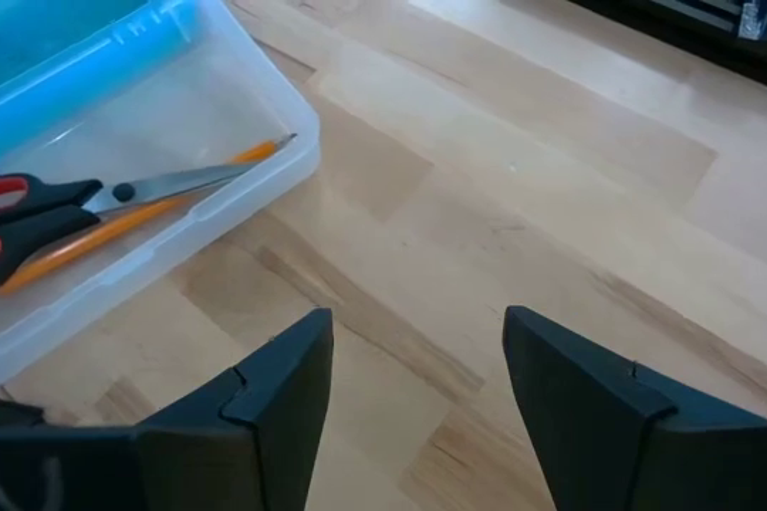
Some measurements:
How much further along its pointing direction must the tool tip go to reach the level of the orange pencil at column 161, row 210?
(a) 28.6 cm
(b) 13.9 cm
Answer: b
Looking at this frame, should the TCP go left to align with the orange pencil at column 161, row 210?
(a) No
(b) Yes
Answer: b
